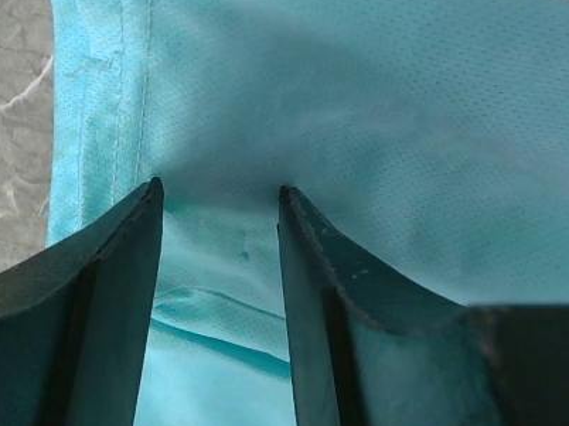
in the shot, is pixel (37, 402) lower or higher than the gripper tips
Lower
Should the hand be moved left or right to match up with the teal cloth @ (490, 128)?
Right
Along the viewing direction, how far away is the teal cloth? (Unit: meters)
About 0.131 meters
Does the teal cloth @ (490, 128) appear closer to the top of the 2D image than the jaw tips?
Yes
